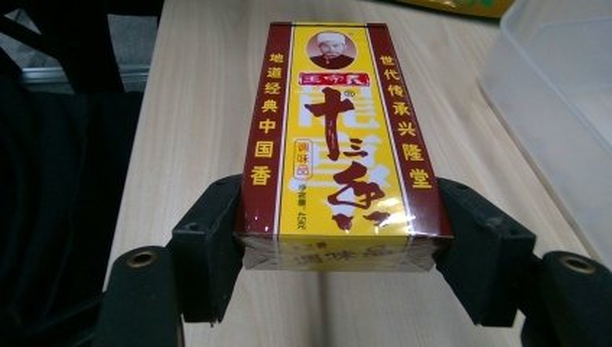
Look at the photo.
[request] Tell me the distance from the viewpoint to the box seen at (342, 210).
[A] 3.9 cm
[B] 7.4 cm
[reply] [B] 7.4 cm
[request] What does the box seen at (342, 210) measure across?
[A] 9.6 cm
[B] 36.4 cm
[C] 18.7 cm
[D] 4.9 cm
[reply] [D] 4.9 cm
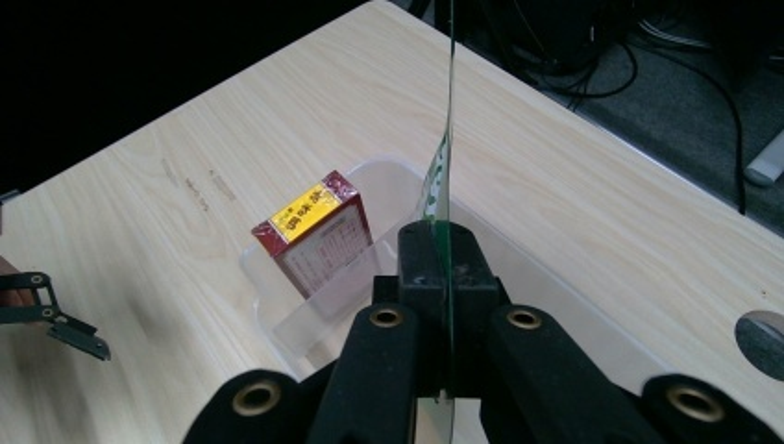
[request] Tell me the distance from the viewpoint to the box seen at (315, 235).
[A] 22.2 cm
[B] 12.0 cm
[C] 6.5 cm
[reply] [A] 22.2 cm
